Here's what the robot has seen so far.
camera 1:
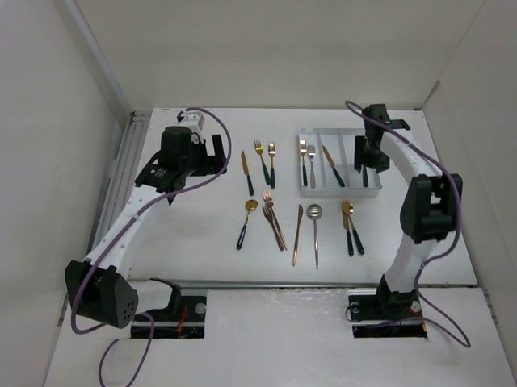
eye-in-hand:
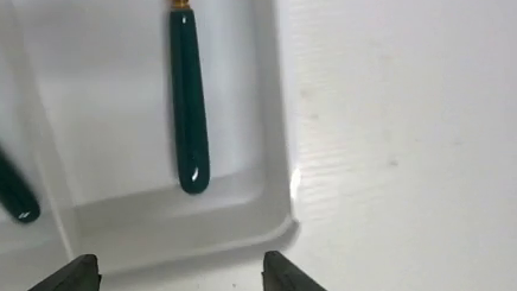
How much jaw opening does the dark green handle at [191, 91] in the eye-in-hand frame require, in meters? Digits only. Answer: 0.013
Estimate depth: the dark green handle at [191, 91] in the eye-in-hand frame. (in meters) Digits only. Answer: 0.201
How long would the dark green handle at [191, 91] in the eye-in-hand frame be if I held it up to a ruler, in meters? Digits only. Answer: 0.081
